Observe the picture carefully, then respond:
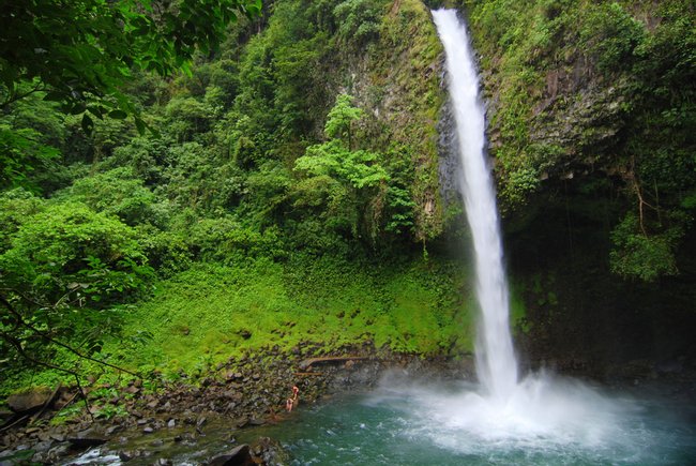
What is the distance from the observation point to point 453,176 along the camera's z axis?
10078 mm

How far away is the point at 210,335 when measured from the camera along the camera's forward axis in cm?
984

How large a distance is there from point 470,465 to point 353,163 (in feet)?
25.5

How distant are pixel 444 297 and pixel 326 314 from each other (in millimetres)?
3520

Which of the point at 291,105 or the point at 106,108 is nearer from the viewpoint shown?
the point at 106,108

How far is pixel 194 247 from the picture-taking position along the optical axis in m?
12.2

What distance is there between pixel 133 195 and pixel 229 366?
6.87m

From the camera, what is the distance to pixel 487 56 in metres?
10.2

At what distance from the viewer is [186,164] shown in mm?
16219

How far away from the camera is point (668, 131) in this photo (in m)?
7.05

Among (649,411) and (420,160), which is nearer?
(649,411)

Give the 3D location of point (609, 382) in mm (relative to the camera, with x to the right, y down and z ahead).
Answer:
(6510, 3727, 9367)

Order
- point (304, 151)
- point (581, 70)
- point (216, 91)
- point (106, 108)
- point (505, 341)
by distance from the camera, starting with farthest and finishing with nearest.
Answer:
point (216, 91), point (304, 151), point (505, 341), point (581, 70), point (106, 108)

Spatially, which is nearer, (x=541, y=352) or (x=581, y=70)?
(x=581, y=70)

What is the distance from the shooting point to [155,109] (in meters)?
19.3

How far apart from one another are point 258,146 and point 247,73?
14.8 feet

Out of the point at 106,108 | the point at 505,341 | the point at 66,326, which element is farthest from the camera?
the point at 505,341

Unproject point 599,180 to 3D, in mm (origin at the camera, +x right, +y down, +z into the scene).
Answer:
(5358, -1120, 8039)

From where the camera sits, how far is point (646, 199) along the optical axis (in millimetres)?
7785

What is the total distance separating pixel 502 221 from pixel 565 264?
2379 mm

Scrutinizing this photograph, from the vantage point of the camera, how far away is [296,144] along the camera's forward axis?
14992mm

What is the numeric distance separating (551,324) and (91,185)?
48.4ft

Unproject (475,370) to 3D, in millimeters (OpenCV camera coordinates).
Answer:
(3341, 3579, 9836)
